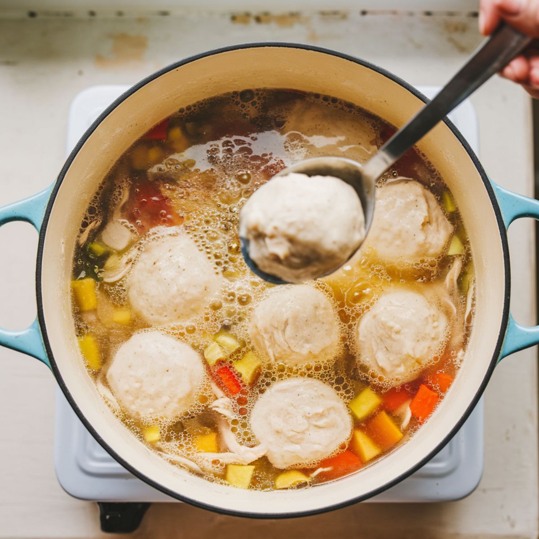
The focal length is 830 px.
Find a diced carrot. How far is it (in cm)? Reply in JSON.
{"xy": [339, 465], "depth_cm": 45.3}
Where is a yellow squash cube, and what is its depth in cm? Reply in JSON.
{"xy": [290, 479], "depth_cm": 45.2}
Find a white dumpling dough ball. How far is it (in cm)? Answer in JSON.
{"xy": [302, 226], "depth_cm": 37.6}
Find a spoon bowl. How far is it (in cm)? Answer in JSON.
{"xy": [325, 170], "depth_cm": 41.1}
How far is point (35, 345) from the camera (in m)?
0.41
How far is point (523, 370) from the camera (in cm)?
50.1
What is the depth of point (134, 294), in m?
0.46
